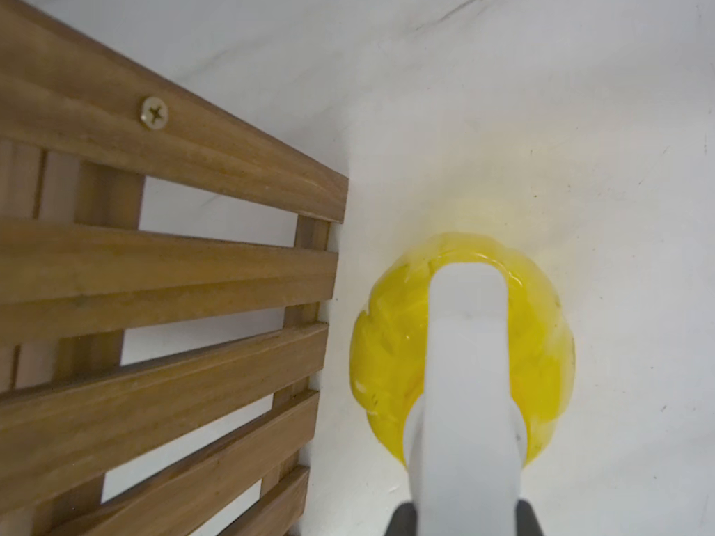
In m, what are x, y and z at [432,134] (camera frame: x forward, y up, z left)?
(0.249, 0.067, -0.042)

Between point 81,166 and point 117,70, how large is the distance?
23 mm

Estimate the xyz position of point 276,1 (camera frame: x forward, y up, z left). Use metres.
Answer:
(0.281, 0.142, 0.042)

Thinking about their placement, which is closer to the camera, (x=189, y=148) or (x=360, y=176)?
(x=189, y=148)

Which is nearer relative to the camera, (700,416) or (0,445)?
(0,445)

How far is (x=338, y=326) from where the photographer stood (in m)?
0.264

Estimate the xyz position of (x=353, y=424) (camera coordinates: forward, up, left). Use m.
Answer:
(0.261, -0.079, 0.000)

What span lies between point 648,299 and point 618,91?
0.333ft

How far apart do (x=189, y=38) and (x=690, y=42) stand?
27.8 centimetres

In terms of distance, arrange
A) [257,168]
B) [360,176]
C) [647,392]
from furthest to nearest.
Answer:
[360,176] → [647,392] → [257,168]

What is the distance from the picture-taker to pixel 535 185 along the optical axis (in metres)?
0.230

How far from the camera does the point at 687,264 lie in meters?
0.204

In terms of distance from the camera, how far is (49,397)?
0.409ft

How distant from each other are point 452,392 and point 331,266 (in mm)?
184

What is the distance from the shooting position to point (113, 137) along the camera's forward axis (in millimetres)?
130

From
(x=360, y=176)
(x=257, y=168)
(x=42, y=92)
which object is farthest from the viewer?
(x=360, y=176)

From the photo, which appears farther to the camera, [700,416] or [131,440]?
[700,416]

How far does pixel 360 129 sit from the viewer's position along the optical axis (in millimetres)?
263

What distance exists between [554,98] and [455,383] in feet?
0.655

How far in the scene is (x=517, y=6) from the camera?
23.5 cm

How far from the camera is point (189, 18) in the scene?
29.9 centimetres

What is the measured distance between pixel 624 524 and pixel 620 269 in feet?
0.394

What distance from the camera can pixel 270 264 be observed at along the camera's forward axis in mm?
204
